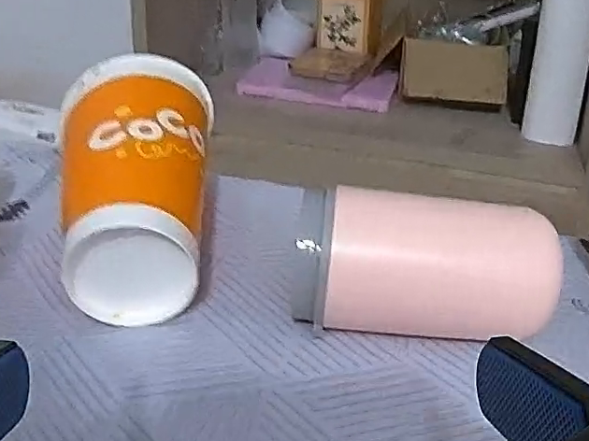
Toward the orange cup: does the white roll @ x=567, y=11 go closer to the camera or farther from the camera? Closer.
If the robot picked up the pink tumbler and set it down at the white roll, would the object move farther from the camera or closer to the camera? Farther.
In this wrist-camera image, is the orange cup closer to the camera than the cardboard box @ x=464, y=75 or farther from it? Closer.
Moving the pink tumbler toward the white roll: is that a move to the left or to the right in this view? Right.
Does the pink tumbler measure under 8 cm across? Yep.
